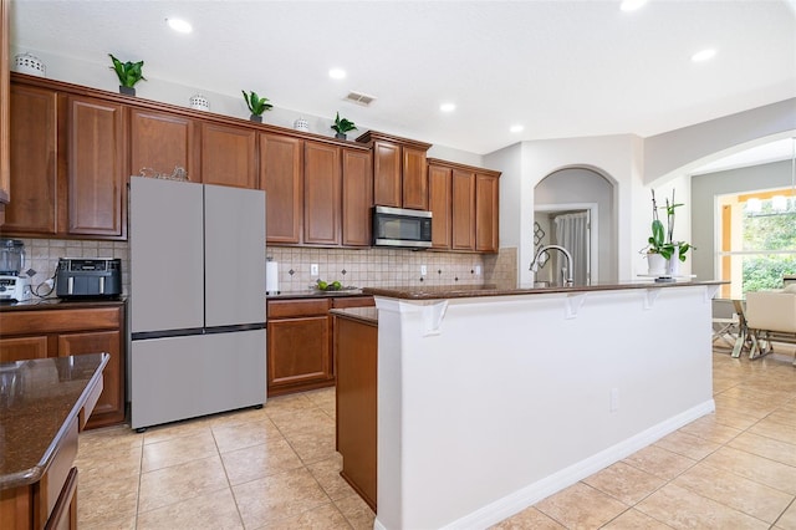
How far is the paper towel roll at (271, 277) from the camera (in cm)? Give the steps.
Opposite edges: (271, 260), (272, 295)
True size ≈ 34.3 cm
Size in the image = sqrt((272 - 271)^2 + (295 - 260)^2) = 35 px
Focal length ≈ 380 px
Distance = focal length * true size / size in the image = 380 * 34.3 / 35 = 372.4 cm
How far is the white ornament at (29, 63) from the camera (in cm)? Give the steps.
Opposite edges: (13, 61), (45, 67)
True size ≈ 24.0 cm
Size in the image = sqrt((45 - 13)^2 + (67 - 61)^2) = 33 px
Distance = focal length * true size / size in the image = 380 * 24.0 / 33 = 276.4 cm
